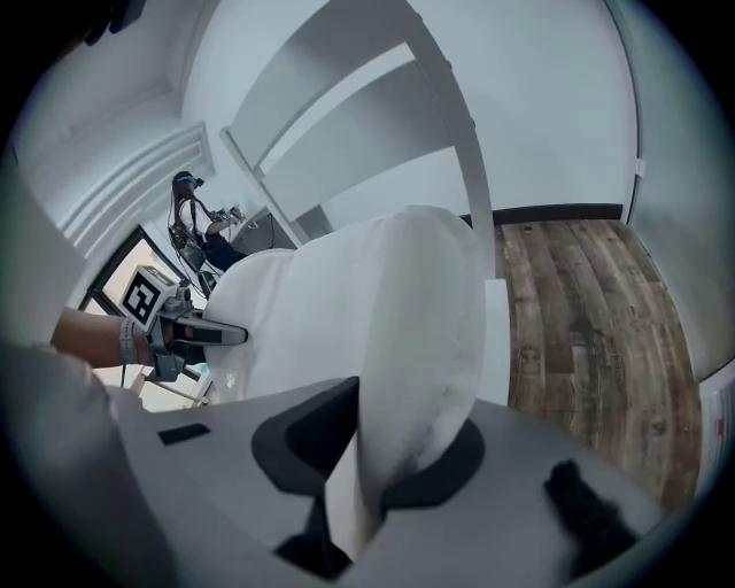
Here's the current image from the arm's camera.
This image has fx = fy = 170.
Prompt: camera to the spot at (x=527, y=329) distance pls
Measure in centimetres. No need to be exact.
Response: around 50 centimeters

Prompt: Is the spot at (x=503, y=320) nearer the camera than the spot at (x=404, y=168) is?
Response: yep

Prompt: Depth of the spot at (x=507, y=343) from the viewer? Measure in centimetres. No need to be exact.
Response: around 18 centimeters

